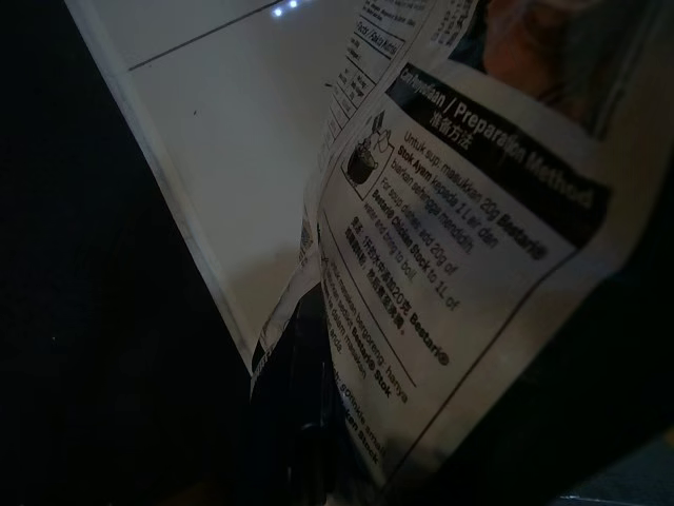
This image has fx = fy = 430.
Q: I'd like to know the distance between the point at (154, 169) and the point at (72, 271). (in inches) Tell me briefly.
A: Best guess: 7.1 in.
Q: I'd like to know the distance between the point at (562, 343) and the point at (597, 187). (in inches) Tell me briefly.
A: Best guess: 0.9 in.
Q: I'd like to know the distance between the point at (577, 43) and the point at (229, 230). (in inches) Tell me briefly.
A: Best guess: 23.7 in.
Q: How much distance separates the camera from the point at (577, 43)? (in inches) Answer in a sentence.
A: The point at (577, 43) sits about 2.8 in away.
